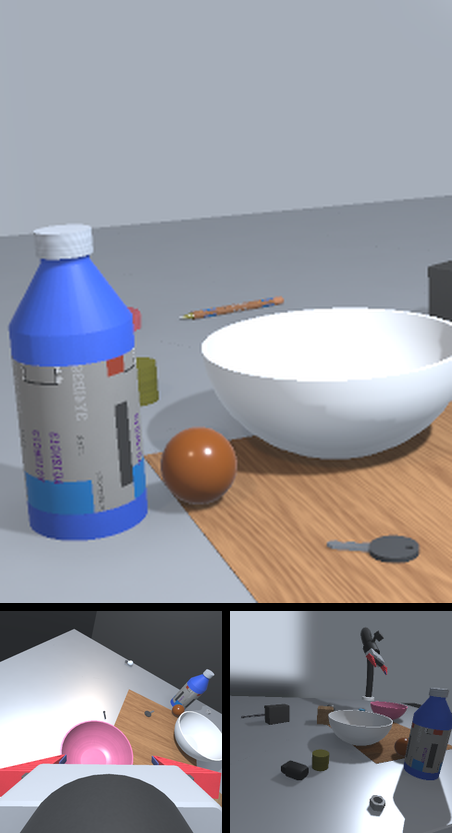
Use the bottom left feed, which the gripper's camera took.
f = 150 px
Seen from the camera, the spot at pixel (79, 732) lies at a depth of 34.2 centimeters.
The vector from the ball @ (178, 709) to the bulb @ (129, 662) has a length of 28.9 centimeters.
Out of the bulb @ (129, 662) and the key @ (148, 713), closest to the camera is the key.
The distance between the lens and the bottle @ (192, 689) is 49.3 centimeters.
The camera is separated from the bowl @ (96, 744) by 37.0 centimeters.
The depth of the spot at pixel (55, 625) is 194.6 centimeters.
